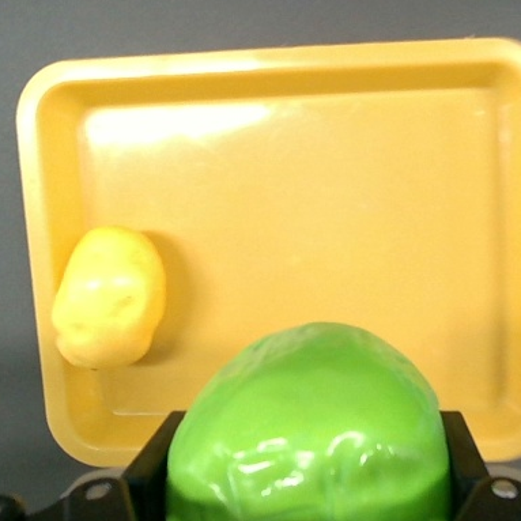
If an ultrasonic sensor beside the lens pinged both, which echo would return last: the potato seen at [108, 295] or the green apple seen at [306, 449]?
the potato
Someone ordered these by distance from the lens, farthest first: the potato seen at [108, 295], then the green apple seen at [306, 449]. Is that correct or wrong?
correct
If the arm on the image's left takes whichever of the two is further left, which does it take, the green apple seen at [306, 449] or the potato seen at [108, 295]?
the potato
